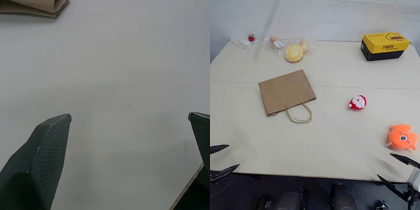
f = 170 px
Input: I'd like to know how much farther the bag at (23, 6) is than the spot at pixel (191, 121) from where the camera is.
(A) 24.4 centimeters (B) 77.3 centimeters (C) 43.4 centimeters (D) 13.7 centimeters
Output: D
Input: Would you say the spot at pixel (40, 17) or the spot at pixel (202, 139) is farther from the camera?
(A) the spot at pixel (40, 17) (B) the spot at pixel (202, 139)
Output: A
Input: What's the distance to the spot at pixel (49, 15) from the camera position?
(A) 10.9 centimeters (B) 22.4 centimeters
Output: B
